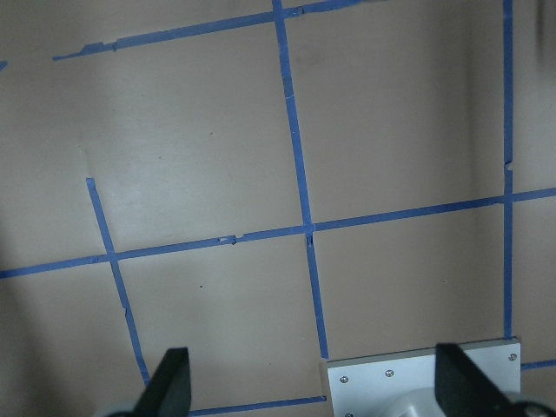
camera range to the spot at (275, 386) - 552 millimeters
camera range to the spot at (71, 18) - 425 millimeters
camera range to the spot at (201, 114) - 451 millimeters
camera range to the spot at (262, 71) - 438 millimeters
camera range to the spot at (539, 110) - 445 millimeters
